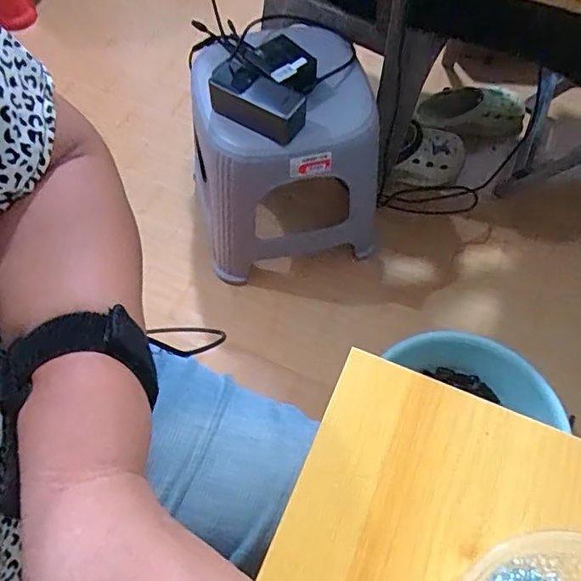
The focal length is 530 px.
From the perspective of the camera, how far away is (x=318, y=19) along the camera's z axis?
2.671ft

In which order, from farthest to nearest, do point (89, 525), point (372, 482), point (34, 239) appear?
point (372, 482) > point (34, 239) > point (89, 525)

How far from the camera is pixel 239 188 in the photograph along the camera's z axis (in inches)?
29.41

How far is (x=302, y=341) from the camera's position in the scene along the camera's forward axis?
2.960 ft

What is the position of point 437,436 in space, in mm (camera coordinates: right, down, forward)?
(96, 95, 344)

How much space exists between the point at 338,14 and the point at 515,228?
527 mm

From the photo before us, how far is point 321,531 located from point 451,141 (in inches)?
34.10

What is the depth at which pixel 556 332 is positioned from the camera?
3.060 ft

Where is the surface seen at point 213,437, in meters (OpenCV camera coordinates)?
(-0.055, 0.105, 0.378)

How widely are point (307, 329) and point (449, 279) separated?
282 millimetres

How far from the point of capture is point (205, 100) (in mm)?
699

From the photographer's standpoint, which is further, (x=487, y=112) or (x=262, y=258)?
(x=487, y=112)

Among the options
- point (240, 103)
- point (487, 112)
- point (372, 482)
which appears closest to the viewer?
point (372, 482)

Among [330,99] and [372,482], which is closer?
[372,482]

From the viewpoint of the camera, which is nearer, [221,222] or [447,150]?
[221,222]

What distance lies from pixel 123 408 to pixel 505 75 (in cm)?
127.7

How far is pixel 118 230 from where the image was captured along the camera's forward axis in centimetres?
27.5

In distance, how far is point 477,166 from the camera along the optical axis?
1.209m

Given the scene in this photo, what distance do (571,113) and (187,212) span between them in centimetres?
82.0

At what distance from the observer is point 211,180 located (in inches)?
31.11

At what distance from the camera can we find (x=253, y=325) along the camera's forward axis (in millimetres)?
901

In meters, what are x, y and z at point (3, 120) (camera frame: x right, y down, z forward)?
(-0.125, -0.074, 0.231)

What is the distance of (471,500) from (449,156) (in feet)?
2.681
